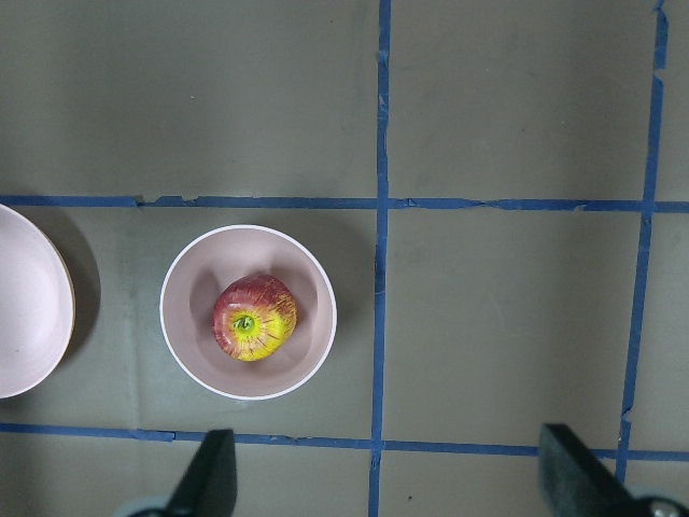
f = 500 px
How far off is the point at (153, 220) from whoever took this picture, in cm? 47.9
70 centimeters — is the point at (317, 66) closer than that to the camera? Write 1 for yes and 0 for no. 1
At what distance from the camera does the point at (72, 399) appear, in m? 0.512
